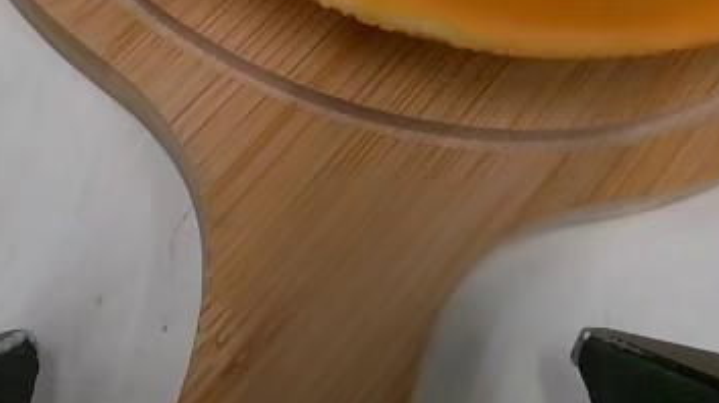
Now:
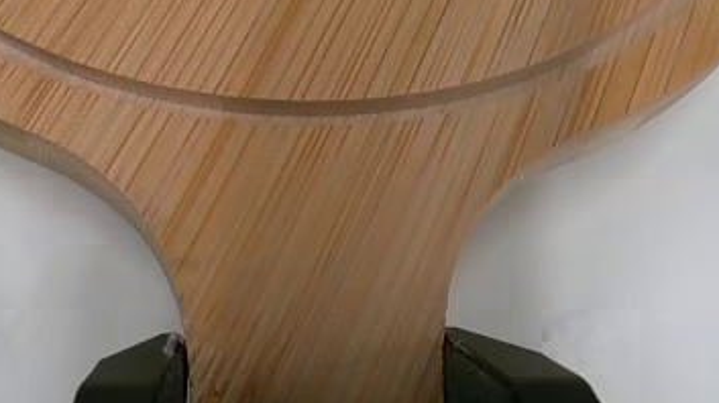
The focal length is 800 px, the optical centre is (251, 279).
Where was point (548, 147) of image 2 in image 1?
moved
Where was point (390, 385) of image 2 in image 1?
moved
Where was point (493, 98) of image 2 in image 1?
moved
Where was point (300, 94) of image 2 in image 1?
moved
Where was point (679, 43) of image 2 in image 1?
moved
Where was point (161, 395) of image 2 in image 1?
on the gripper
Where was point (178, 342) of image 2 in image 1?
on the gripper
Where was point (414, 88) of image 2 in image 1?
moved
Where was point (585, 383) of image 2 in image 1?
on the gripper
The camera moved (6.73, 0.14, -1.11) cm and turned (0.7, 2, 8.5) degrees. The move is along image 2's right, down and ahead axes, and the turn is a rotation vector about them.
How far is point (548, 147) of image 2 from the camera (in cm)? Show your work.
Match in image 1: it moved, so can't triangulate
Estimated depth ≈ 10.1 cm
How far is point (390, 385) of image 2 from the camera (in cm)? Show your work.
Match in image 1: it moved, so can't triangulate
Estimated depth ≈ 9.0 cm
